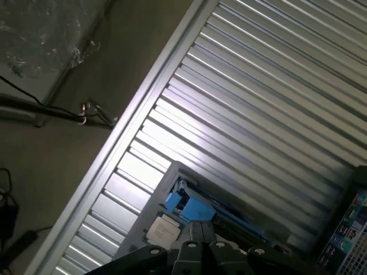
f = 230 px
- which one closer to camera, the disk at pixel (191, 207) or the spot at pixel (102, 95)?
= disk at pixel (191, 207)
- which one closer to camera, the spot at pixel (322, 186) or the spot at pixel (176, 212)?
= spot at pixel (176, 212)
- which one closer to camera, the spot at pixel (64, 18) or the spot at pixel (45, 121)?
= spot at pixel (64, 18)
